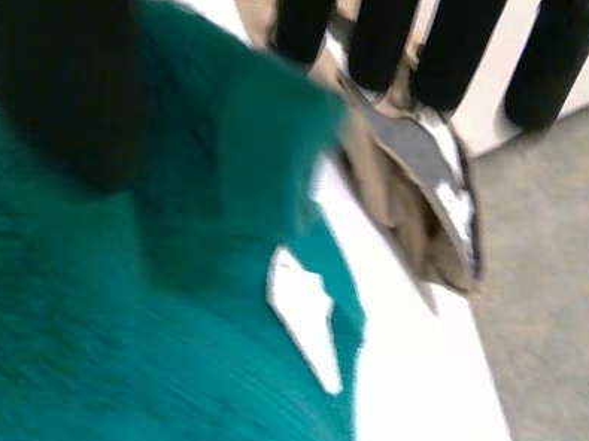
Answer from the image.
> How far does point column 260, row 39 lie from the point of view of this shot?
about 39.3 cm
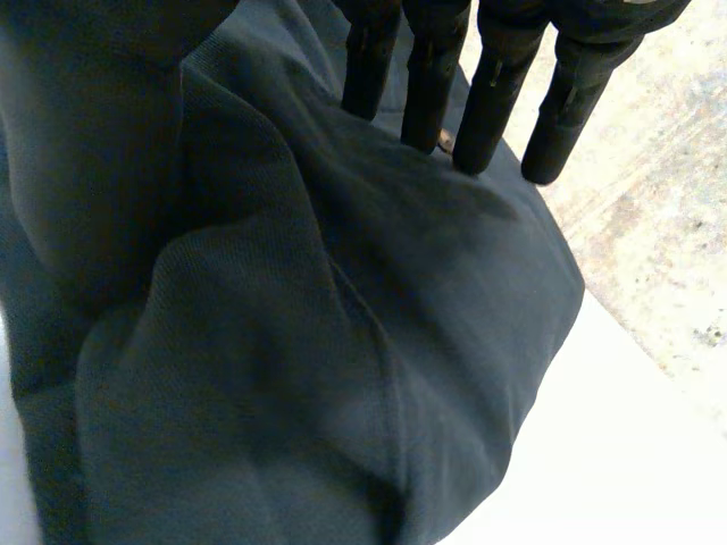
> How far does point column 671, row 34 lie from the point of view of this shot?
about 58.2 cm
